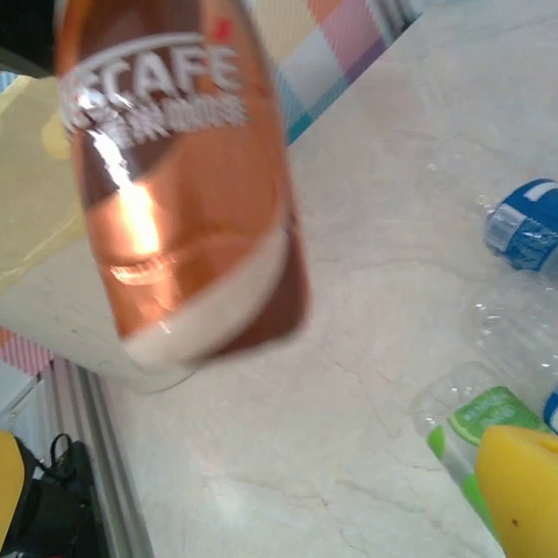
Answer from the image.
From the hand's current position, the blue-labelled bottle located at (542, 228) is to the right.
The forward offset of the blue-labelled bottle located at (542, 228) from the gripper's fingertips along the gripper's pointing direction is 0.207 m.
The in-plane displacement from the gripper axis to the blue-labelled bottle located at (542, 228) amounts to 0.190 m right and 0.025 m down.
